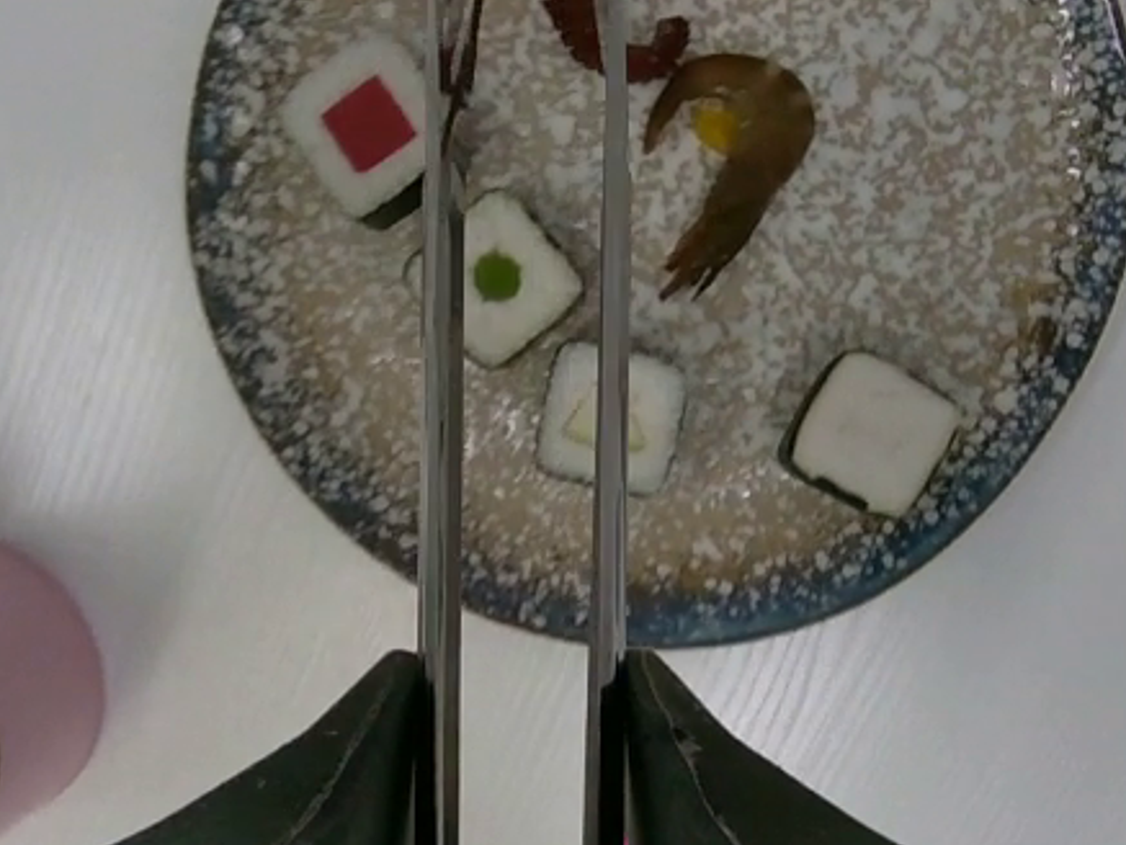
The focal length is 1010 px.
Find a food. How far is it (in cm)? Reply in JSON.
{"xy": [869, 434], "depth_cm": 28.9}
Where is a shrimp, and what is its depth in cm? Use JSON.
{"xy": [771, 109], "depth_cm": 29.4}
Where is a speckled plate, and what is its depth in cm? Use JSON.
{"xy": [944, 238], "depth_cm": 30.1}
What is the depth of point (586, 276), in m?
0.310
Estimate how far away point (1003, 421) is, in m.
0.301
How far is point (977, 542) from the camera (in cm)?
32.1
